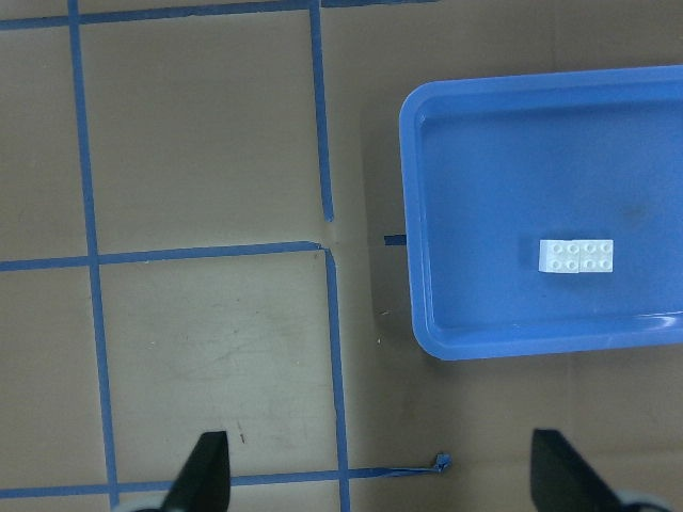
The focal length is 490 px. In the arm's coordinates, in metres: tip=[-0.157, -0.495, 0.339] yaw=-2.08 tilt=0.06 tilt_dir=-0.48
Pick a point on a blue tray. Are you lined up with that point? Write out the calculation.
Blue tray: pixel (518, 160)
Going straight down, the gripper lands at: (357, 298)
Offset right in the image ≈ 0.163 m
Offset up in the image ≈ 0.138 m
Image right, in the arm's axes = (cos(yaw), sin(yaw)) = (cos(-2.08), sin(-2.08)) = (-0.487, -0.873)
Image up, in the arm's axes = (-sin(yaw), cos(yaw)) = (0.873, -0.487)
Move = offset right * image right + offset up * image up = 0.163 * (-0.487, -0.873) + 0.138 * (0.873, -0.487) = (0.041, -0.210) m
New position = tip + move = (-0.157, -0.495) + (0.041, -0.210) = (-0.116, -0.705) m
Distance to move = sqrt(0.041^2 + (-0.210)^2) = 0.214 m
Lined up (within 0.02 m)? 0.214 >= 0.02, so no
